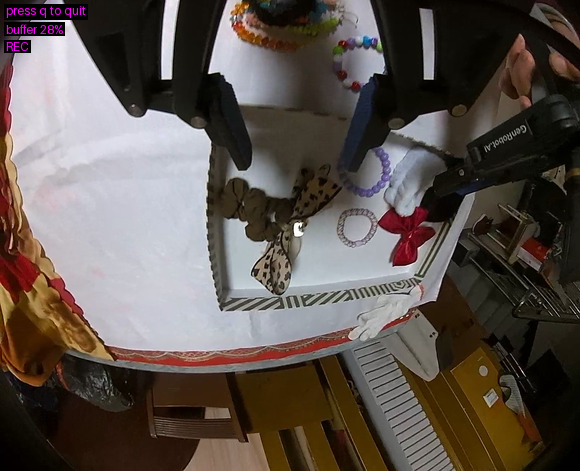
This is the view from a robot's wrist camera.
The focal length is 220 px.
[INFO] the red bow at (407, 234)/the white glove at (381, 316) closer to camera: the red bow
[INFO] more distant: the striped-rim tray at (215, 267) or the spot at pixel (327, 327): the spot at pixel (327, 327)
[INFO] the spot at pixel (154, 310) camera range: 11 inches
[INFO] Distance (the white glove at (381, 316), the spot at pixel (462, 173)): 15 inches
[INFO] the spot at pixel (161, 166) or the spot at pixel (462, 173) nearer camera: the spot at pixel (462, 173)
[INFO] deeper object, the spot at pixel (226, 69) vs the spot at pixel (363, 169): the spot at pixel (363, 169)
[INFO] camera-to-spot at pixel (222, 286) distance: 10 inches
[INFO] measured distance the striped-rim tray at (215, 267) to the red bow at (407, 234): 10 inches
